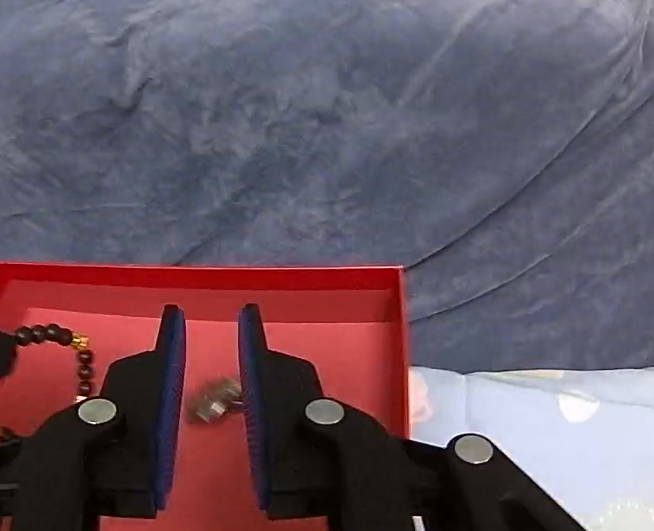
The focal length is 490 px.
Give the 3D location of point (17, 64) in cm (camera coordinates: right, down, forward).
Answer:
(-45.9, -29.9, 57.7)

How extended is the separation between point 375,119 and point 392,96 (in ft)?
0.119

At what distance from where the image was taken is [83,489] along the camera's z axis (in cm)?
6.4

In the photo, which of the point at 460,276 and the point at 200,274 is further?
the point at 460,276

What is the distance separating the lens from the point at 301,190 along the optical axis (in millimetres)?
650

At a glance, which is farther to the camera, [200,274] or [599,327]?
[599,327]

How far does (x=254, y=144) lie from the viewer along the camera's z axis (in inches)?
24.17

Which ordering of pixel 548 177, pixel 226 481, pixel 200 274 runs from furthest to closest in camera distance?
1. pixel 548 177
2. pixel 200 274
3. pixel 226 481

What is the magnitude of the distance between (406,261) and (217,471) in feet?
1.613

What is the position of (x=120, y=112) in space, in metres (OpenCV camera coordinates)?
(-0.285, -0.212, 0.610)

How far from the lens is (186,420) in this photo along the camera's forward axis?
0.242 meters

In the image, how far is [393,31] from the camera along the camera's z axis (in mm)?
523

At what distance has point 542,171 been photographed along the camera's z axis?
588mm

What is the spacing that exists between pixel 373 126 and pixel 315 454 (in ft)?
1.788

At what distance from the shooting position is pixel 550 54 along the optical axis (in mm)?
509

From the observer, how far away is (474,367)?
70.0cm

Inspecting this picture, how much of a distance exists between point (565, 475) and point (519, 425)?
38 millimetres

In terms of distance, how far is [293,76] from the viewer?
557 millimetres

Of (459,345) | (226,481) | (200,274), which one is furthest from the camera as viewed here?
(459,345)

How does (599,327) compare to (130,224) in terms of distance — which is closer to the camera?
(599,327)

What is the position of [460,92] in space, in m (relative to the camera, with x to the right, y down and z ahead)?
(0.168, -0.198, 0.543)

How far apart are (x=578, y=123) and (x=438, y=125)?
191 millimetres

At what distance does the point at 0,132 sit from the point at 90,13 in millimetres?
252
